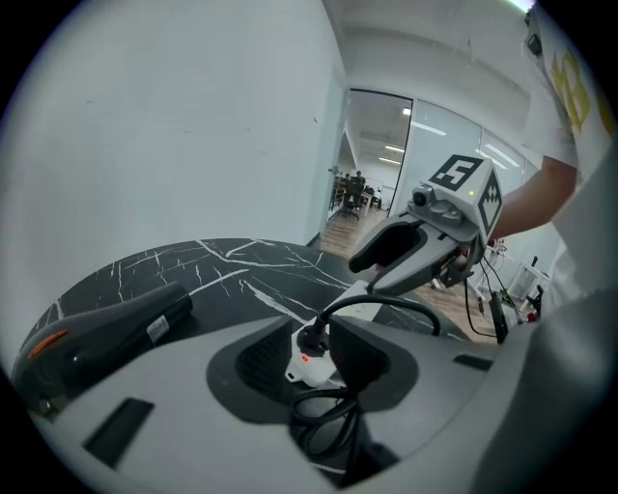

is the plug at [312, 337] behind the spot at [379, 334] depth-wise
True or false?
true
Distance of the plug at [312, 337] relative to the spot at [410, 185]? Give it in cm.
223.2 cm
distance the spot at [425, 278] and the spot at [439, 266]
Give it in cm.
1.8 cm
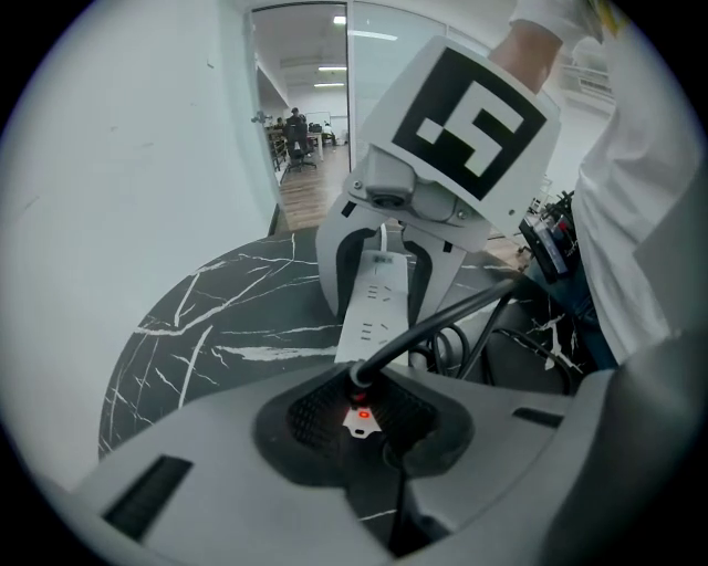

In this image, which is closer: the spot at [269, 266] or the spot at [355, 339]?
the spot at [355, 339]
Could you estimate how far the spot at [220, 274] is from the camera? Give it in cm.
22.0 cm
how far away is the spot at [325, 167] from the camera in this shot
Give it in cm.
307.8 cm
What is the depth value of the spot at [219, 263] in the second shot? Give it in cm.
23.7 cm
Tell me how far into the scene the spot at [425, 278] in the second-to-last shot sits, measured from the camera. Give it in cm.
11.0 cm
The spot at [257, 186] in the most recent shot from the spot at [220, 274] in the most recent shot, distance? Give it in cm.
137.0 cm
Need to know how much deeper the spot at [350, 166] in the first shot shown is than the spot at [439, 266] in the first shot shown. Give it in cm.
377.4 cm
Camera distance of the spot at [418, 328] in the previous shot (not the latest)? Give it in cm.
18.8 cm
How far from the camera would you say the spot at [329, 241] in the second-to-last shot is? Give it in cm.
221.1 cm
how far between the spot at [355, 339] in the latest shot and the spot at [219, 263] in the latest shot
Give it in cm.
26.5 cm
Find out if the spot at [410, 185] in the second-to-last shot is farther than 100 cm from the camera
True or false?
true
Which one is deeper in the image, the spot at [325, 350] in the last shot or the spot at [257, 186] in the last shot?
the spot at [257, 186] in the last shot
